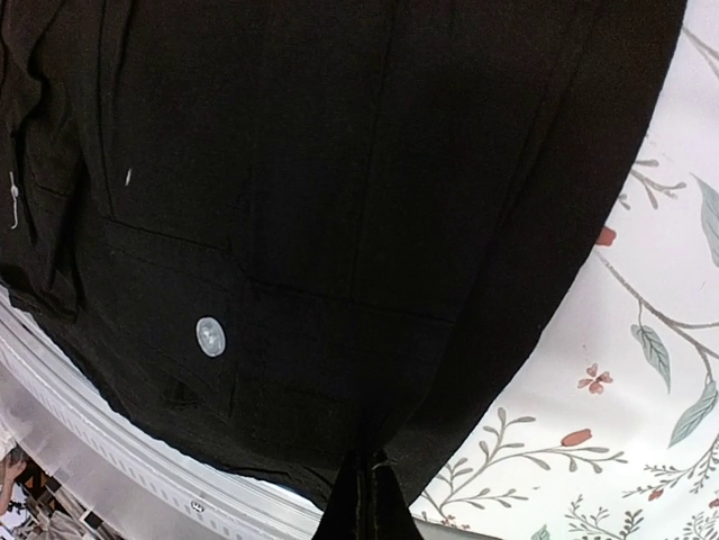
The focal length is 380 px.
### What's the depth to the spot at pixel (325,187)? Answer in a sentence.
From the viewpoint of this photo, the spot at pixel (325,187) is 8.4 cm away.

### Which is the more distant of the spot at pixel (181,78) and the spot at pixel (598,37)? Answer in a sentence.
As for the spot at pixel (181,78) and the spot at pixel (598,37), the farther away is the spot at pixel (181,78).

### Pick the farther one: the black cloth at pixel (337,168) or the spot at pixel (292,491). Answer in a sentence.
Of the black cloth at pixel (337,168) and the spot at pixel (292,491), the one farther from the camera is the spot at pixel (292,491).

